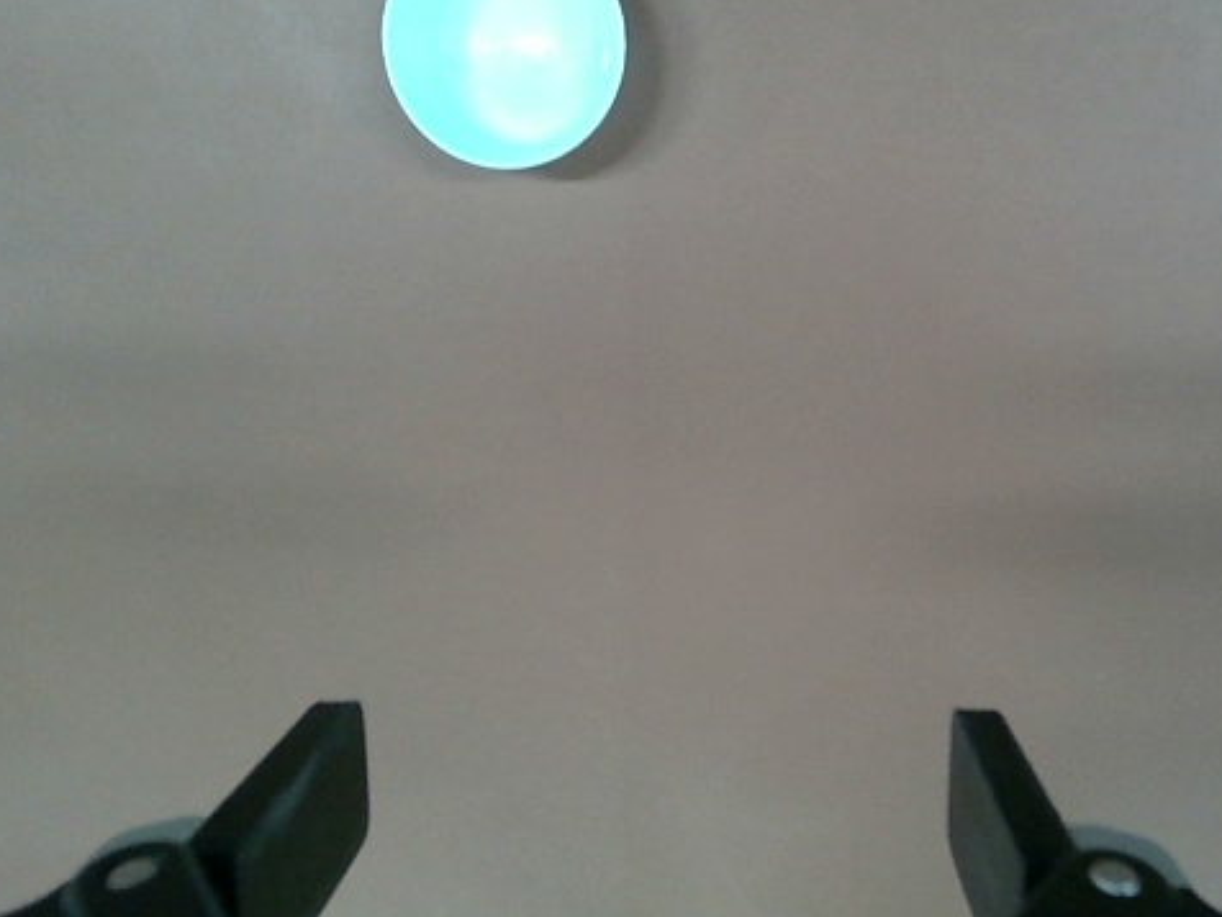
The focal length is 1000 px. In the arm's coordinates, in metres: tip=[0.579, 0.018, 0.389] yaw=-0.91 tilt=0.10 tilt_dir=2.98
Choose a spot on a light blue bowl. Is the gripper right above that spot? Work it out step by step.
Light blue bowl: pixel (501, 6)
Spot straight below the gripper: (758, 347)
Gap right in the picture ≈ -0.130 m
Gap up in the picture ≈ 0.181 m
Picture right, in the arm's axes = (cos(yaw), sin(yaw)) = (cos(-0.91), sin(-0.91)) = (0.614, -0.790)
Picture up, in the arm's axes = (-sin(yaw), cos(yaw)) = (0.790, 0.614)
Move = gap right × picture right + gap up × picture up = -0.130 × (0.614, -0.790) + 0.181 × (0.790, 0.614) = (0.063, 0.214) m
Target = tip + move = (0.579, 0.018) + (0.063, 0.214) = (0.642, 0.232) m
Length of the move = √(0.063² + 0.214²) = 0.223 m
Lined up (within 0.02 m)? 0.223 ≥ 0.02, so no
